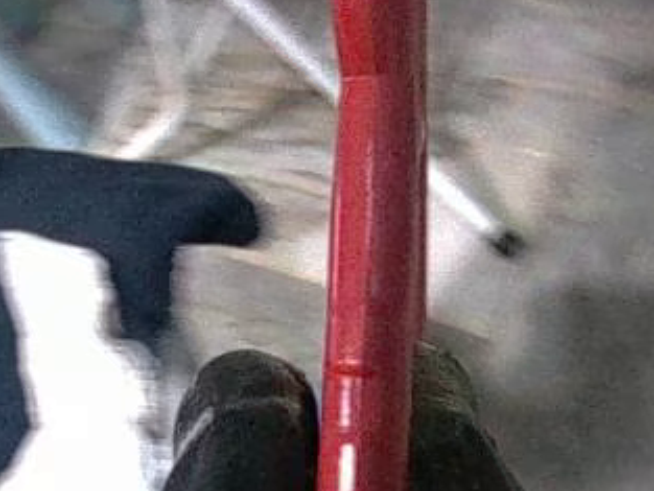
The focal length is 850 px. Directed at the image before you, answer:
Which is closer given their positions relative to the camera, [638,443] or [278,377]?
[278,377]

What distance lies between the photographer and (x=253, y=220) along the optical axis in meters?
0.341

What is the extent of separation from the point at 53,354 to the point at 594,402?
2.087ft

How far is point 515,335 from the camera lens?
863mm

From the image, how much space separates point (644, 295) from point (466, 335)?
0.174 meters

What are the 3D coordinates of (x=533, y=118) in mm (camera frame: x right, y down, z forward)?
(225, -138, 973)

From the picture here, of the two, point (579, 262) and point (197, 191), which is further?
point (579, 262)

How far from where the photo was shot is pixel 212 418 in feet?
0.232

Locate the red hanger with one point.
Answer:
(372,151)

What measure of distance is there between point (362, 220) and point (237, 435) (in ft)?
0.067

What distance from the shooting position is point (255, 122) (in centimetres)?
113.7

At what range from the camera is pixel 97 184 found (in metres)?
0.300

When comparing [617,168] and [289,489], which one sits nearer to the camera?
[289,489]

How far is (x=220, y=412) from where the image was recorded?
7.1 cm

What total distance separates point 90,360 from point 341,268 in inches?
9.26

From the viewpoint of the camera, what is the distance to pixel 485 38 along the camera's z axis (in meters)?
1.052

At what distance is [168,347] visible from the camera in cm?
25.9

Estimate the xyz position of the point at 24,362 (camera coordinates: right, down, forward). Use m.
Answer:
(-0.116, 0.045, 0.313)
